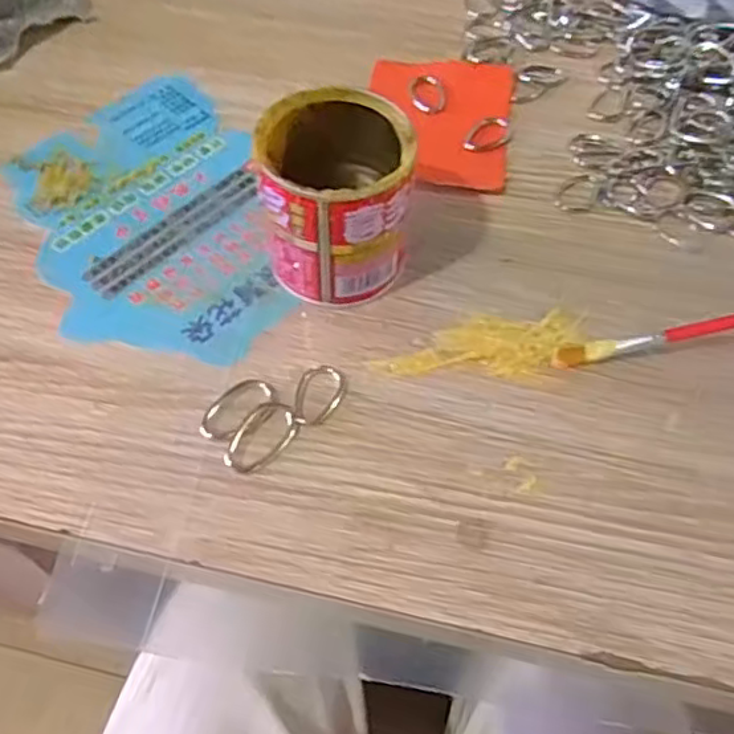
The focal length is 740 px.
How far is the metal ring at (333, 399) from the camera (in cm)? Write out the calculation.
Endpoints: (320, 365), (320, 425)
Real span ≈ 2.5 cm
Span in the image = 425 - 365 = 60 px
Depth = focal length * real span / span in the image = 740 * 2.5 / 60 = 30.8 cm
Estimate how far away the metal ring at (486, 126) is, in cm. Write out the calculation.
Endpoints: (465, 139), (510, 139)
Real span ≈ 2.4 cm
Span in the image = 510 - 465 = 45 px
Depth = focal length * real span / span in the image = 740 * 2.4 / 45 = 39.5 cm
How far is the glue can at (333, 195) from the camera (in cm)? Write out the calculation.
Endpoints: (333, 87), (333, 305)
Real span ≈ 9.3 cm
Span in the image = 305 - 87 = 218 px
Depth = focal length * real span / span in the image = 740 * 9.3 / 218 = 31.6 cm
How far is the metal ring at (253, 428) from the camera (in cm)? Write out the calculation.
Endpoints: (289, 405), (235, 471)
Real span ≈ 3.4 cm
Span in the image = sqrt((289 - 235)^2 + (471 - 405)^2) = 85 px
Depth = focal length * real span / span in the image = 740 * 3.4 / 85 = 29.6 cm
